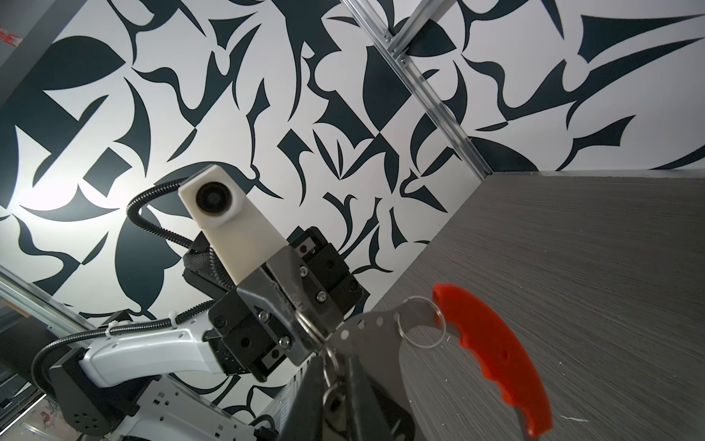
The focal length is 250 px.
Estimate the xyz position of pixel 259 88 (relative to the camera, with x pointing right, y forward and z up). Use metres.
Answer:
(-0.233, 0.605, 0.306)

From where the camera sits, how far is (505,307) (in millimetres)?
424

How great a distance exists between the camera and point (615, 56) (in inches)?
14.41

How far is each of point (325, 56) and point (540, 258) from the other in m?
0.62

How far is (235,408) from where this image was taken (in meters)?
0.73

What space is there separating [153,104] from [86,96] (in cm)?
13.6

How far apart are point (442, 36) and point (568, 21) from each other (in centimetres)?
22.2

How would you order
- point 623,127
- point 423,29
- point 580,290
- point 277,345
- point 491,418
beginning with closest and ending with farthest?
point 277,345
point 491,418
point 580,290
point 623,127
point 423,29

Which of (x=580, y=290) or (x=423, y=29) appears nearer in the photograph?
(x=580, y=290)

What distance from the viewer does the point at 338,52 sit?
2.086ft

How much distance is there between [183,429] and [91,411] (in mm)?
117

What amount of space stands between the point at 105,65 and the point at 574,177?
1002 millimetres

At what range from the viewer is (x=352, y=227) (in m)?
0.72

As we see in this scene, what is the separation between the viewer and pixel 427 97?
2.250ft

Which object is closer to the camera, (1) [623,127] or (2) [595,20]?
(2) [595,20]

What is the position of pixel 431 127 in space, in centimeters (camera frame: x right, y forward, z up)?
(22.1, 72.5, 24.7)

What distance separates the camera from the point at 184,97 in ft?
1.87

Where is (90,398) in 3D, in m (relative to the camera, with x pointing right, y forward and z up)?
(-0.330, 0.286, -0.210)

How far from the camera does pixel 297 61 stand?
0.62 m

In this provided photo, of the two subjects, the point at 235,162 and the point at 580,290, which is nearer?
the point at 580,290

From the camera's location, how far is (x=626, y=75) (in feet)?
1.22

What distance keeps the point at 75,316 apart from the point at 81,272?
113 millimetres

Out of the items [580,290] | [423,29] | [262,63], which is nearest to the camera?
[580,290]
